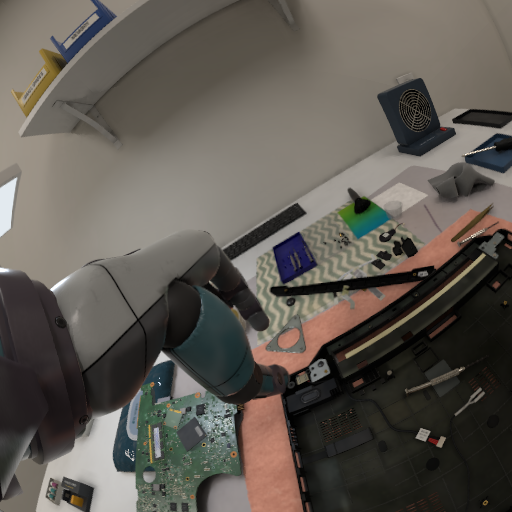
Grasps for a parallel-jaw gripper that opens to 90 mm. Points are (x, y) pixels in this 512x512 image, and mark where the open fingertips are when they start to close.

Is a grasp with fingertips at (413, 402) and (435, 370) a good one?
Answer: No

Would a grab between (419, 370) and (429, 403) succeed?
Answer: Yes

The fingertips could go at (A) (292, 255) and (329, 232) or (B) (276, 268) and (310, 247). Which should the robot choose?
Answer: B

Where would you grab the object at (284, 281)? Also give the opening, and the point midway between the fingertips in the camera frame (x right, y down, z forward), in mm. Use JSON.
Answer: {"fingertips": [[274, 268], [312, 245]], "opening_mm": 90, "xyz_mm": [75, 3, 480]}

